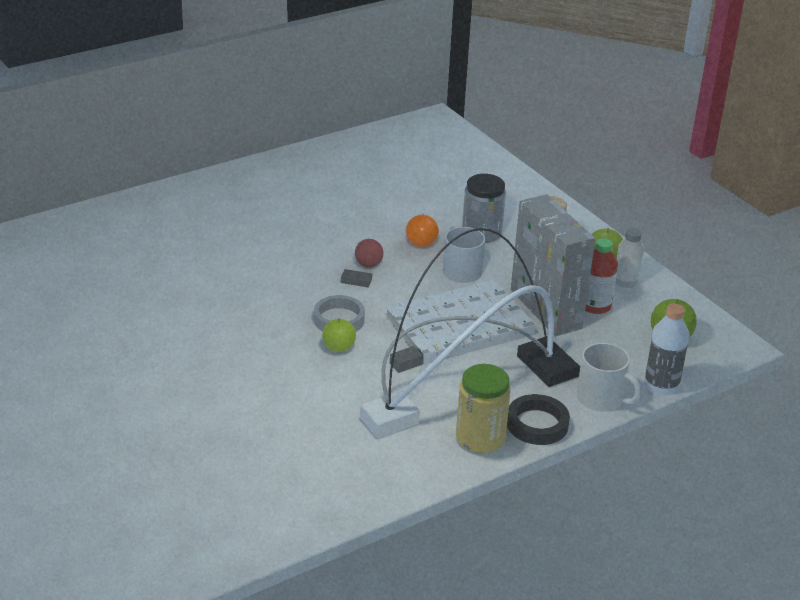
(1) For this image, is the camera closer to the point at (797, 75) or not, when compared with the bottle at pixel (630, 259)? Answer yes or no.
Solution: no
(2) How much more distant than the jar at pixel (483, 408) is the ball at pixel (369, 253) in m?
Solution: 0.46 m
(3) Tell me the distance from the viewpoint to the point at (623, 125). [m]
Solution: 4.82 m
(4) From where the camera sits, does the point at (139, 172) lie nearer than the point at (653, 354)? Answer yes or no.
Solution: no
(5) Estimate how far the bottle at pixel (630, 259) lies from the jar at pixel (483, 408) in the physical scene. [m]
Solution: 0.59 m
